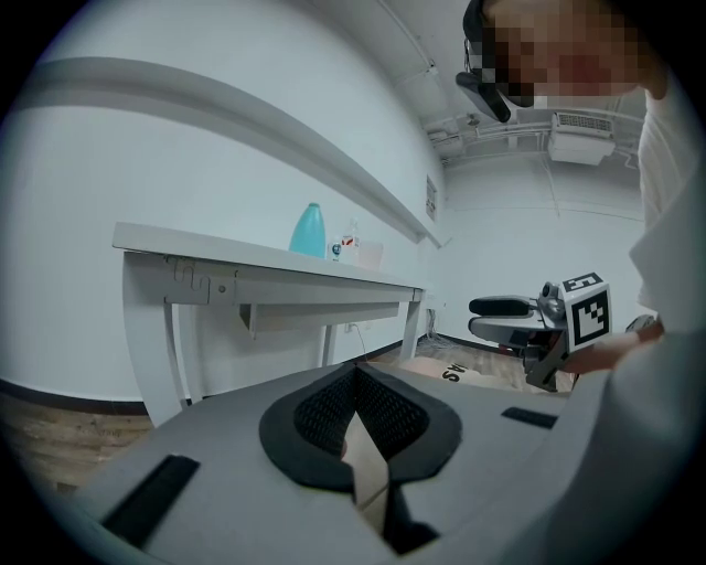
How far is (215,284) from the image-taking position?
163 mm

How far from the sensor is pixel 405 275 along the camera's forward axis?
1847 mm

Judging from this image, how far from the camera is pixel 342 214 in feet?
3.581

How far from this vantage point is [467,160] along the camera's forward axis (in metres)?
2.145

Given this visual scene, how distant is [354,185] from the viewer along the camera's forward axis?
3.753 feet

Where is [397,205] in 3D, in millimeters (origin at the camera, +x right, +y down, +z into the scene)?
(412, -710, 1427)

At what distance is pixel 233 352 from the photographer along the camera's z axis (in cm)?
67.5

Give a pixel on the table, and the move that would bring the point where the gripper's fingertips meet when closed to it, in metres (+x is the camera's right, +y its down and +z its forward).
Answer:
(276, 274), offset (-0.114, -0.066, 0.110)

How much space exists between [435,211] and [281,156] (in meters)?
2.102

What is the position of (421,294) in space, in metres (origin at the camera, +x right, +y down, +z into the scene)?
(0.277, 0.045, 0.639)

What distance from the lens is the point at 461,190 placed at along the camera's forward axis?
89.97 inches

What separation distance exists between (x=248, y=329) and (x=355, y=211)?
1127 mm

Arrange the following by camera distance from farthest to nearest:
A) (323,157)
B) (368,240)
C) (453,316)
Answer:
(453,316)
(368,240)
(323,157)

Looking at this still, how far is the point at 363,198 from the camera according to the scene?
1.225 m

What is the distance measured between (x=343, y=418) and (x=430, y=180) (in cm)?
259.4

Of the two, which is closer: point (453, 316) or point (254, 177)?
point (254, 177)

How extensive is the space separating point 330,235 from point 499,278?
7.723ft

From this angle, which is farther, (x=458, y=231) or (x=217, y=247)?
(x=458, y=231)
